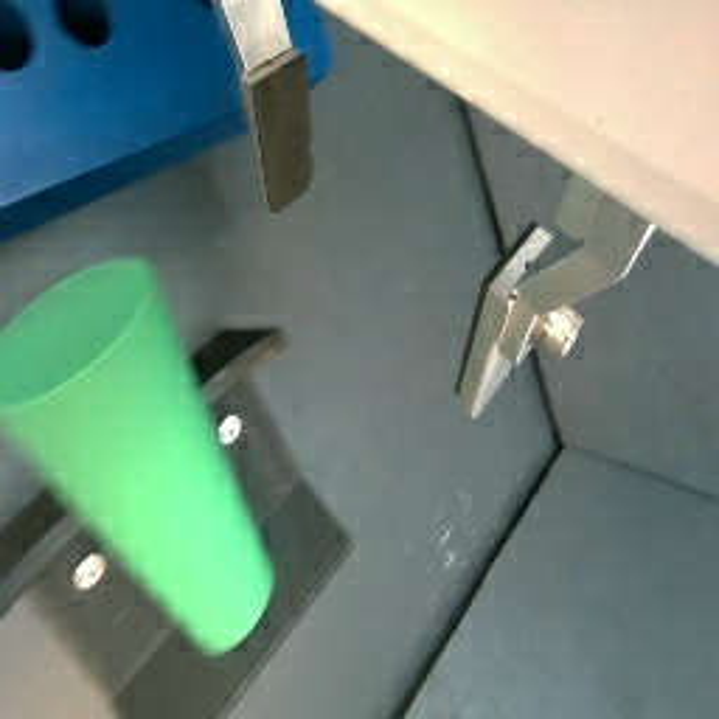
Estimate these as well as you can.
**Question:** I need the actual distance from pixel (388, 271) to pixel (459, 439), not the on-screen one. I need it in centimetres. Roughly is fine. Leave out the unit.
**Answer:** 11

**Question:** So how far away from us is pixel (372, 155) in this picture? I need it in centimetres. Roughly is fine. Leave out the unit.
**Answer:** 28

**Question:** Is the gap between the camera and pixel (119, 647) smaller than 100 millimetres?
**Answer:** no

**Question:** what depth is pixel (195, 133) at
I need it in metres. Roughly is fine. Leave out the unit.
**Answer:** 0.18

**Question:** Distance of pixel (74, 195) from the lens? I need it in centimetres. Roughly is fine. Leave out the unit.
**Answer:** 17

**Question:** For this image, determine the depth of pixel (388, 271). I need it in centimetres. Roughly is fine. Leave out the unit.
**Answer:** 29

